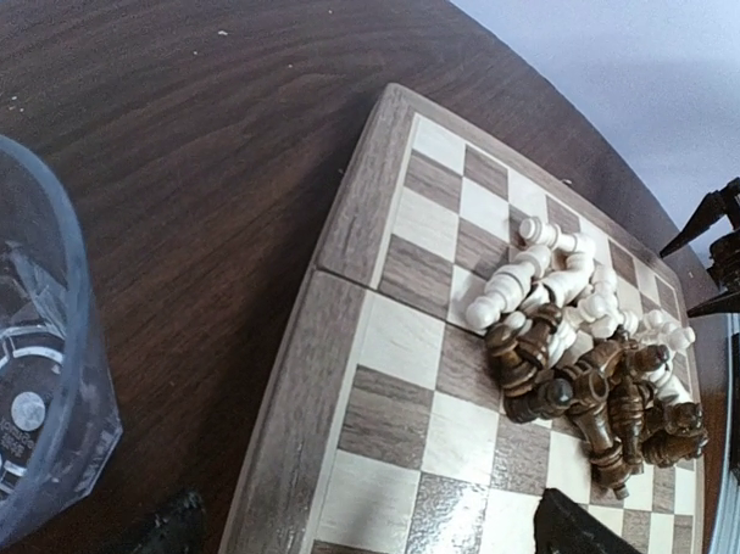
| measured depth of the board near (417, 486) | 12.7 cm |
| side shift to align with the board | right: 1.5 cm |
